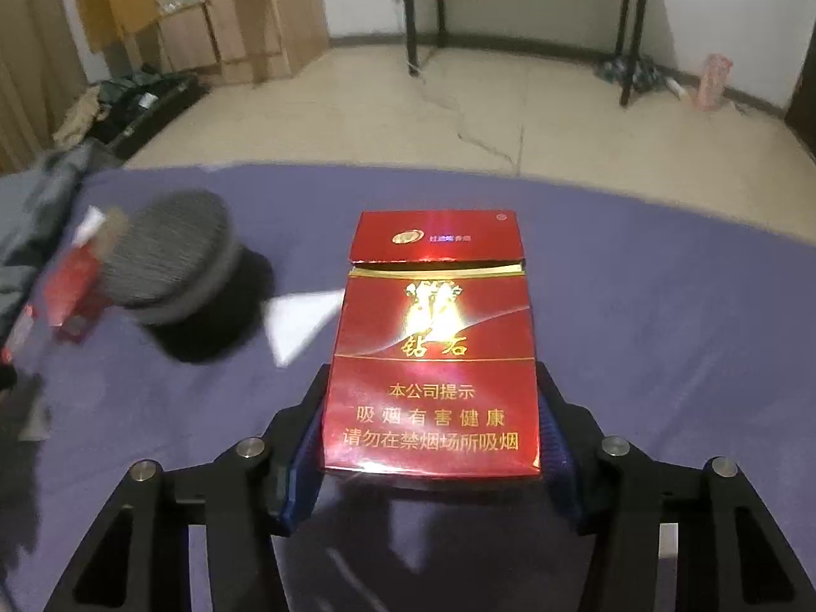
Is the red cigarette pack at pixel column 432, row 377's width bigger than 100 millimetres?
No.
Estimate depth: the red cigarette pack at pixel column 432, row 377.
Approximately 10.1 centimetres.
